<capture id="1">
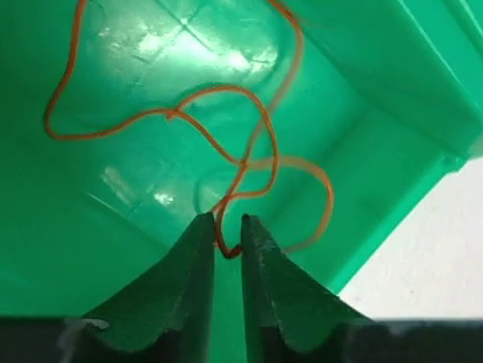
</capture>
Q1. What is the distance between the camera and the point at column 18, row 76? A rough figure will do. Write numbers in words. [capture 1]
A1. One hundred sixty-six millimetres.

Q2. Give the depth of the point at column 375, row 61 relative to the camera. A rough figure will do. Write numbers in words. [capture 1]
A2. One hundred sixty-four millimetres.

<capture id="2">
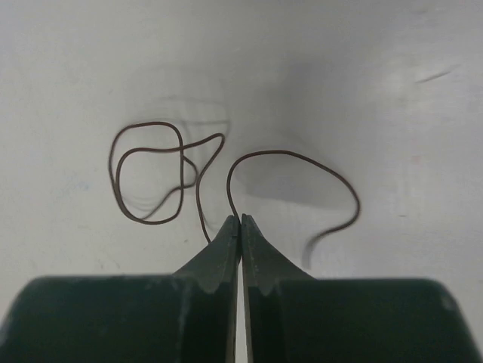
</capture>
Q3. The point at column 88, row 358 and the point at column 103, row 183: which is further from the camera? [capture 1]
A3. The point at column 103, row 183.

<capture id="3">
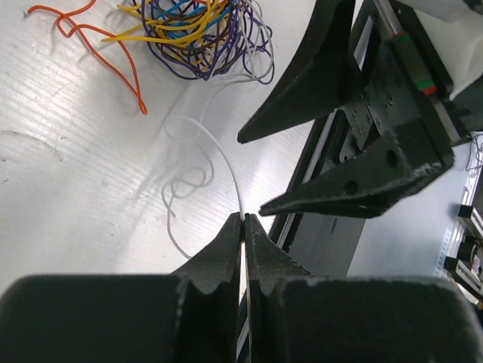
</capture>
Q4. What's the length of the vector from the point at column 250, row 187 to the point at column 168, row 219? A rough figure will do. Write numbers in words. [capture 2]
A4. Sixty-five millimetres.

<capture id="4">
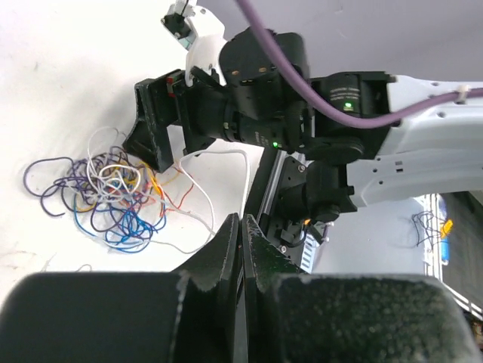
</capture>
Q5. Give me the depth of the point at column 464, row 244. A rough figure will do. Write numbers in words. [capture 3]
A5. Seven hundred fifty-four millimetres.

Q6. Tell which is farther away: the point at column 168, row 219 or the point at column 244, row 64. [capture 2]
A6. The point at column 168, row 219.

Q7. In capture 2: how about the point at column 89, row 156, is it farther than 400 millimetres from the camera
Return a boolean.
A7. False

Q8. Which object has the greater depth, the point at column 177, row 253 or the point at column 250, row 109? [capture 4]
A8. The point at column 177, row 253.

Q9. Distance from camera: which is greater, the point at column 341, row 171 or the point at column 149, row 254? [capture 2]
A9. The point at column 149, row 254.

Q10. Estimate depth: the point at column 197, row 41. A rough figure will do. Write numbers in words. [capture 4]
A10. Two hundred eighty-two millimetres.

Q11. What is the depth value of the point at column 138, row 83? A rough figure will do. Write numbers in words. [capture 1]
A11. One hundred eighty-one millimetres.

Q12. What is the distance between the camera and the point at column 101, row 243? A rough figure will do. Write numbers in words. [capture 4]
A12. Three hundred fifty-five millimetres.

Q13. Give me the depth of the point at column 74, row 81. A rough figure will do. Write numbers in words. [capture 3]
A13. Two hundred millimetres.

